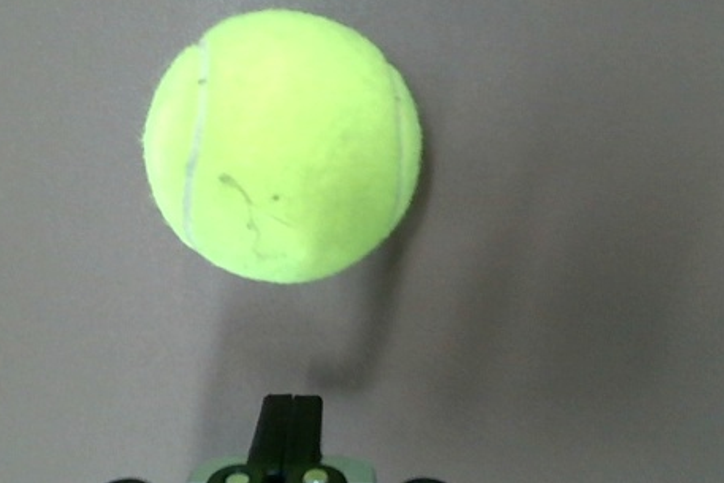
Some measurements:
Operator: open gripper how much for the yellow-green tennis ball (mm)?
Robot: 64mm
